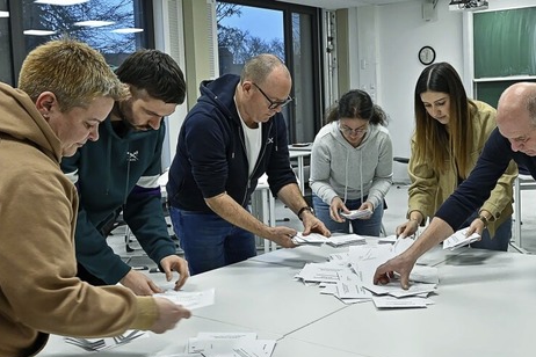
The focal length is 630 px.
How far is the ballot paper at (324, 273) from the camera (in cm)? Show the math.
Endpoints: (301, 269), (346, 269)
Real size ~ 15.4 cm
Size in the image = 346 - 301 = 45 px
Distance from the camera = focal length * real size / size in the image = 630 * 15.4 / 45 = 215.6 cm
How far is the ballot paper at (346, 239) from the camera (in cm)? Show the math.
Endpoints: (327, 240), (365, 240)
Real size ~ 15.6 cm
Size in the image = 365 - 327 = 38 px
Distance from the camera = focal length * real size / size in the image = 630 * 15.6 / 38 = 258.6 cm
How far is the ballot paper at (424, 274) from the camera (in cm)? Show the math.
Endpoints: (410, 274), (438, 277)
Real size ~ 9.6 cm
Size in the image = sqrt((438 - 410)**2 + (277 - 274)**2) = 28 px
Distance from the camera = focal length * real size / size in the image = 630 * 9.6 / 28 = 216.0 cm
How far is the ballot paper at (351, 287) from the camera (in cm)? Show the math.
Endpoints: (333, 294), (372, 294)
Real size ~ 11.9 cm
Size in the image = 372 - 333 = 39 px
Distance from the camera = focal length * real size / size in the image = 630 * 11.9 / 39 = 192.2 cm
